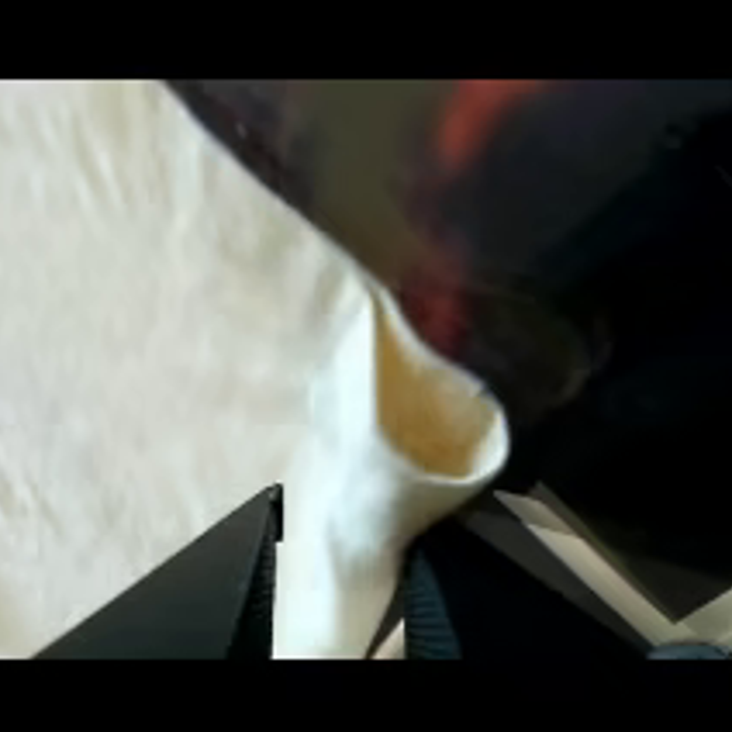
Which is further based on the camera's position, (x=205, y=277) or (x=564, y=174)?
(x=205, y=277)

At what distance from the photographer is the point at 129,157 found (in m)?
0.211

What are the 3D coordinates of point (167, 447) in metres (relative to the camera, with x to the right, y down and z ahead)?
(-0.069, 0.028, 0.271)

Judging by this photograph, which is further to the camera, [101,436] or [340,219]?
[101,436]

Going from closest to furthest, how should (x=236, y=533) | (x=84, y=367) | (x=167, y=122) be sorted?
1. (x=236, y=533)
2. (x=167, y=122)
3. (x=84, y=367)

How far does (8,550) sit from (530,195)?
1.393 ft

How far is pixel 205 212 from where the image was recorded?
201 millimetres

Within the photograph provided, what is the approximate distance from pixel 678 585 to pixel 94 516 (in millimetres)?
262

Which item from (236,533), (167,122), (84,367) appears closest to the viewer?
(236,533)

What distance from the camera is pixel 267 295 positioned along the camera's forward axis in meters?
0.200

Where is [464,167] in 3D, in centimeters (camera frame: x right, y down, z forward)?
(1.8, -3.7, 15.1)

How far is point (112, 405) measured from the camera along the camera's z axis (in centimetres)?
28.4

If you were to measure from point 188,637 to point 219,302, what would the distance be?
0.126 meters

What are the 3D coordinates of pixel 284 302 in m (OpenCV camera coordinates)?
(-0.020, -0.016, 0.197)

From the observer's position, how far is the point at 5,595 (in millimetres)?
517

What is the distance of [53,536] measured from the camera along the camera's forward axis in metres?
0.398

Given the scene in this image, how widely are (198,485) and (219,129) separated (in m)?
0.129

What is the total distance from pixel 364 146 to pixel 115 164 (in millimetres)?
87

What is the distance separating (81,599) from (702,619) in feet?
1.131

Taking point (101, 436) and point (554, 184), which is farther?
point (101, 436)

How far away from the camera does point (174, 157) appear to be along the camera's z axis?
0.199m

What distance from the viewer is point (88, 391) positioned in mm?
291

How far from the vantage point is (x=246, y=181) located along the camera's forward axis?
0.187 m
